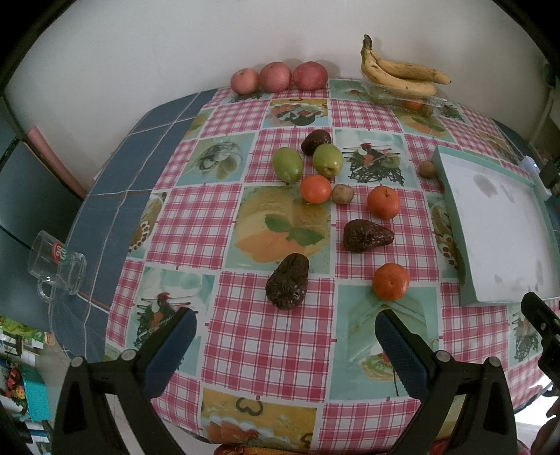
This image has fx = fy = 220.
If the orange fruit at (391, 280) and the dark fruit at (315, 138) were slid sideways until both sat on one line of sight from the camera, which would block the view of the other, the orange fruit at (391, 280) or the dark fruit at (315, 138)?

the orange fruit

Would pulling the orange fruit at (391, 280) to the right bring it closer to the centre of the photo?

no

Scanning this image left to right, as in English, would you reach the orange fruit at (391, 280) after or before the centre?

after

